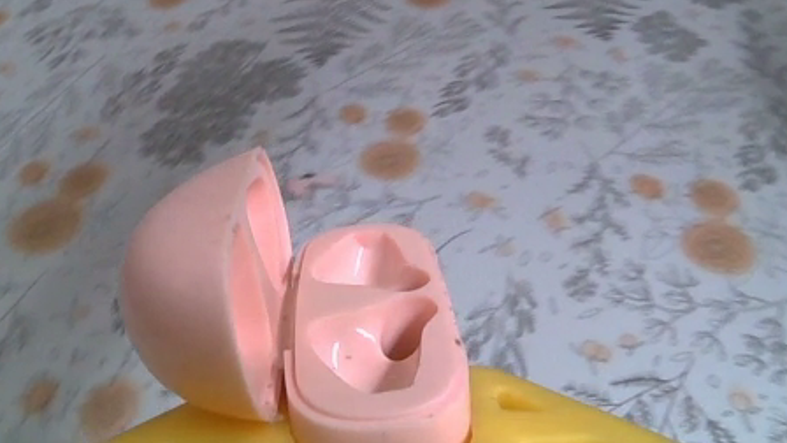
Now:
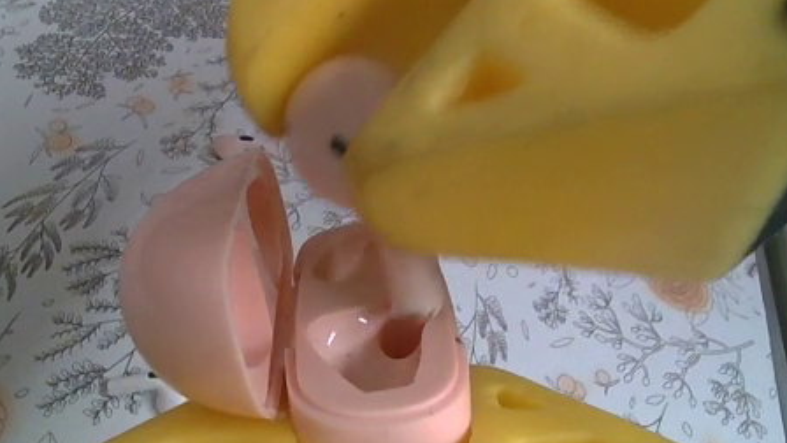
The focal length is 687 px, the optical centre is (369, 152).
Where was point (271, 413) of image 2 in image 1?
moved
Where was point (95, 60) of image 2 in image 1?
[197, 133]
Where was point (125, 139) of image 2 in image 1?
hidden
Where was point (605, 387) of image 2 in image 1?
[629, 349]
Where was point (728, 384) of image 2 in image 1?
[765, 337]
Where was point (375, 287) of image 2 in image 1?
moved
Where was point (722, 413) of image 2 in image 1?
[755, 365]
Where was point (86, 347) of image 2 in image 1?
hidden
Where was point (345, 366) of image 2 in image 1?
moved
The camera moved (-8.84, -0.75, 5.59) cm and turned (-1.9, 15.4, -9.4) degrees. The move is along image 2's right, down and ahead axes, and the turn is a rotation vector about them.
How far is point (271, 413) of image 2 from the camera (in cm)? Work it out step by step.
In image 1: it moved, so can't triangulate
Depth by eye ≈ 7.1 cm
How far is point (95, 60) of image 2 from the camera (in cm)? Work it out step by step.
In image 1: (197, 133)
Lens distortion: small
Without the rotation = (197, 133) rotated by (1.9, -15.4, 9.4) degrees = (-10, 59)
Disparity in x = -10 - 95 = -105 px
Pixels from centre = -10 - 369 = -379 px
Depth = (focal length × move right - pixels from centre × move ahead) / disparity = (687 × (-8.84) - (-379) × 5.59) / (-105) = (-6073.08 - (-2118.61)) / (-105) = -3954.47 / (-105) = 37.7 cm
